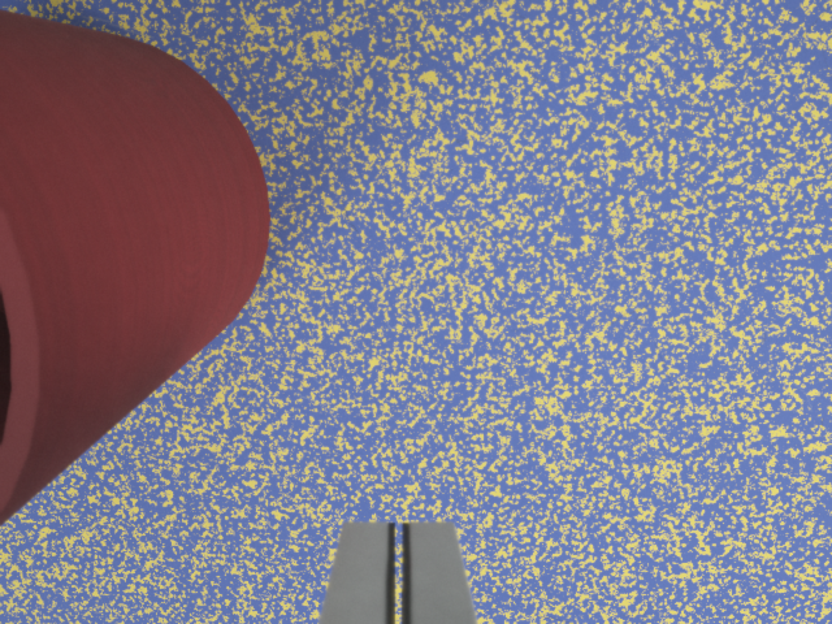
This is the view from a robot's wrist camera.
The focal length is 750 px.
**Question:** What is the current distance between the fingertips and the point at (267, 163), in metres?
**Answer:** That's about 0.099 meters.

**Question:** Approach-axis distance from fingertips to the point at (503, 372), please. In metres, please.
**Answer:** Approx. 0.076 meters.

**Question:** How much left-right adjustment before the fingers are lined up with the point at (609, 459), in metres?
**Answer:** Roughly 0.049 meters to the right.

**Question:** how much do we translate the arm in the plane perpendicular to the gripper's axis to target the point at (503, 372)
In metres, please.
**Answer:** You'd go 0.024 meters to the right and 0.002 meters up.

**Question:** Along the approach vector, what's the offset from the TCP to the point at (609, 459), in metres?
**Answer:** Looks like 0.074 meters.

